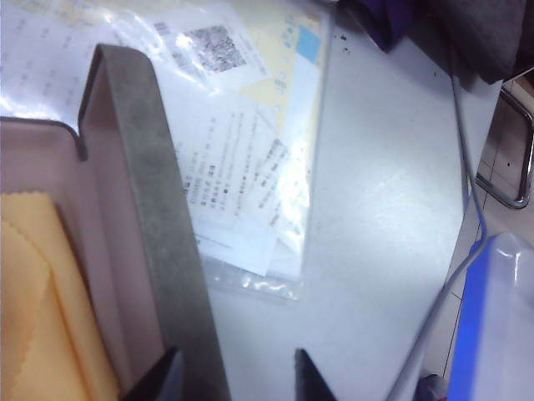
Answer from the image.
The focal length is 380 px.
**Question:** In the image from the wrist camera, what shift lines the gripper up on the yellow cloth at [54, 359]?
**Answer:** Left: 73 millimetres, then down: 41 millimetres

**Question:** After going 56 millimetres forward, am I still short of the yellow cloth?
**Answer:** No

